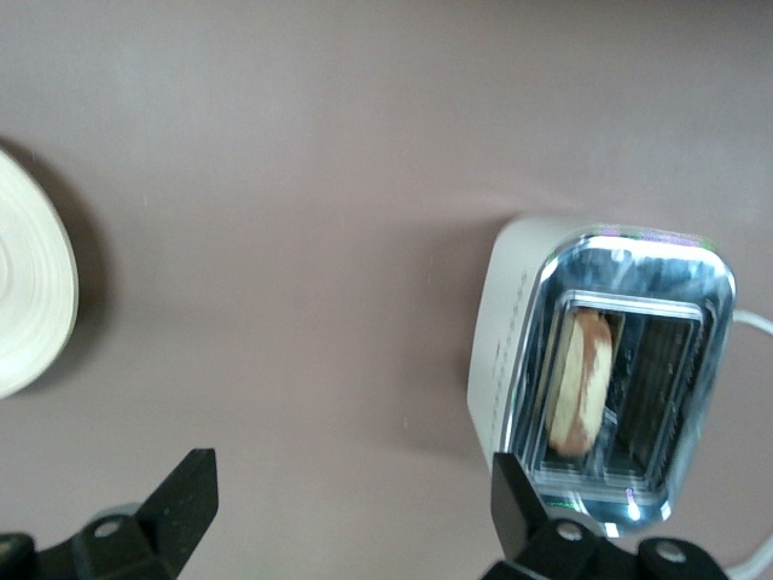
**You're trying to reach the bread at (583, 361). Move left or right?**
right

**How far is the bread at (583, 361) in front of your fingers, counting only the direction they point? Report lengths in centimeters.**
18.0

